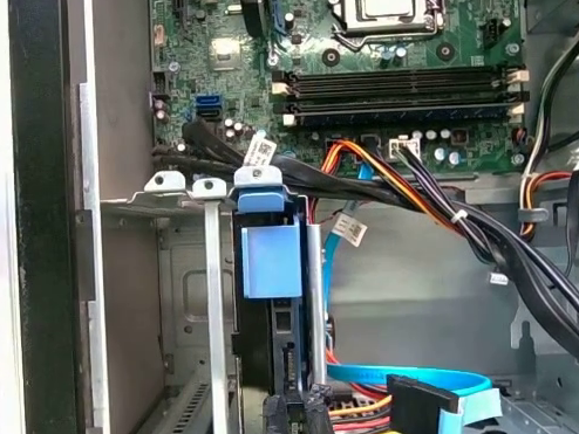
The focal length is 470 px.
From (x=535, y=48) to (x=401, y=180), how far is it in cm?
15.7

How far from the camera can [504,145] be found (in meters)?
0.312

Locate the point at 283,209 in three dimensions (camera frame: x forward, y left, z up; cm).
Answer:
(16.8, 0.2, 0.2)

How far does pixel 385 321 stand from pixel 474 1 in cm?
22.2

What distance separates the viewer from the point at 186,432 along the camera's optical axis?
225 millimetres

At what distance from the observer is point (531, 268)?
0.224 m

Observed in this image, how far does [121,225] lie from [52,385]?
11.0 cm

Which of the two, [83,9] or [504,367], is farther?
[504,367]

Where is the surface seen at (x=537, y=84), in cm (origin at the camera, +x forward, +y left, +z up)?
(31.9, -16.6, 8.8)

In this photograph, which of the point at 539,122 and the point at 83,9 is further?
the point at 539,122

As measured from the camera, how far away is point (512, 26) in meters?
0.314

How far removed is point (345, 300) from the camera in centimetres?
32.5

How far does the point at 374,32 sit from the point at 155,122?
157mm

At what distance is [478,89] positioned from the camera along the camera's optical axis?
11.97 inches

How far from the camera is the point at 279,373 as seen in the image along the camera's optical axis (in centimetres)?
17.1

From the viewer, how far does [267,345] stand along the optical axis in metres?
0.172

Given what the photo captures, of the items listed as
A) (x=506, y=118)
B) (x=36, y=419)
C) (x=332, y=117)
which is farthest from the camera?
(x=506, y=118)

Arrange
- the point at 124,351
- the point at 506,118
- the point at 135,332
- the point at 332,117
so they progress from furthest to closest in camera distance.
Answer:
the point at 506,118, the point at 332,117, the point at 135,332, the point at 124,351

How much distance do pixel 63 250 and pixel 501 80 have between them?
27.4 cm

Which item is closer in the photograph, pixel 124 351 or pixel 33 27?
pixel 33 27

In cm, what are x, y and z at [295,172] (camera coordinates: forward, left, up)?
(24.2, -0.3, 2.3)

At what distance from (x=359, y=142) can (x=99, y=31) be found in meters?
0.165

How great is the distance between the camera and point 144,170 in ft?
0.930
